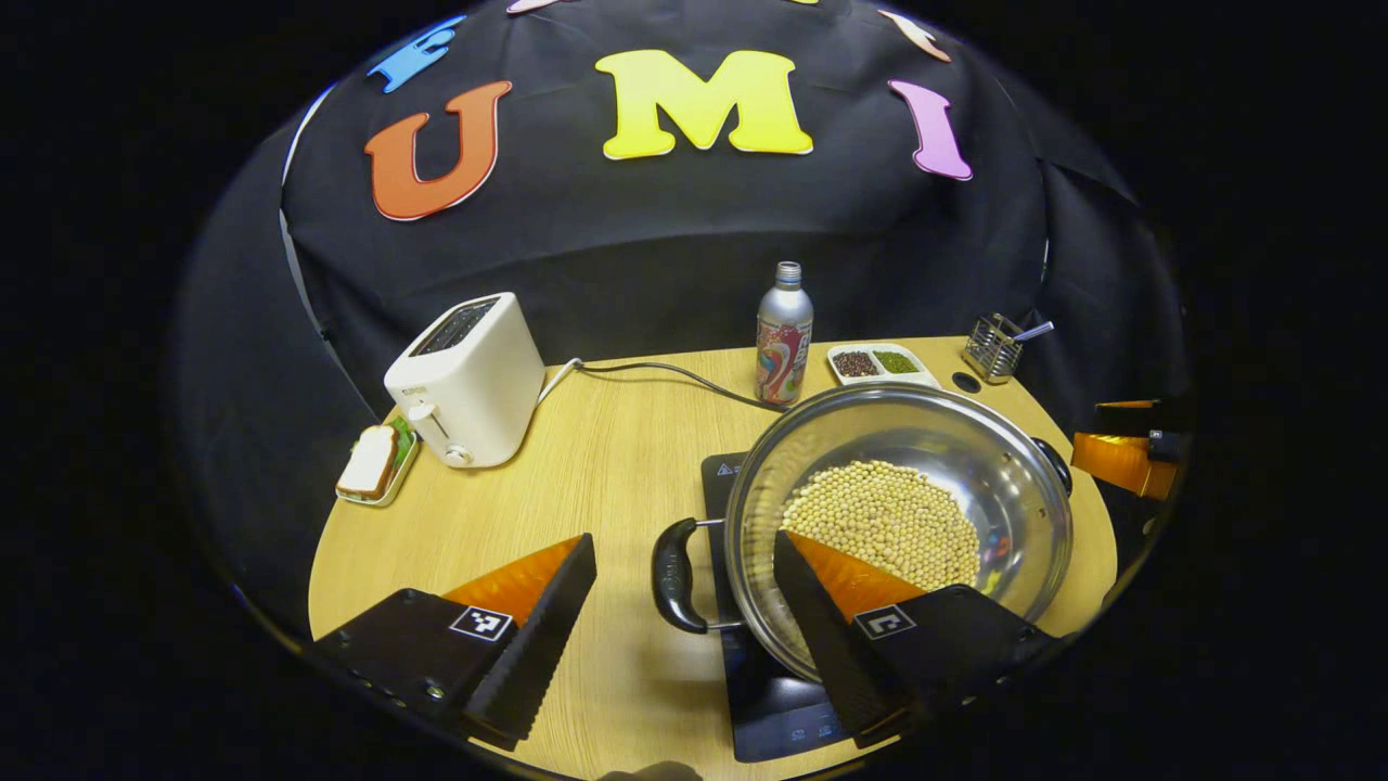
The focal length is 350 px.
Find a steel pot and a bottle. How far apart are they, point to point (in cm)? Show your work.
Steel pot: pixel (922, 422), depth ≈ 23.8 cm
Bottle: pixel (783, 336), depth ≈ 34.5 cm
Gap across the image ≈ 13.3 cm
Depth gap = 34.5 - 23.8 = 10.7 cm
Total distance = √(gap across the image² + depth gap²) = √(13.3² + 10.7²) = 17.1 cm
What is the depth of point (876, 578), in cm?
9.8
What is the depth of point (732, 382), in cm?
45.3
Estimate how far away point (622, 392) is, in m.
0.459
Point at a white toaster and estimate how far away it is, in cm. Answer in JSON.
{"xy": [467, 375], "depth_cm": 29.3}
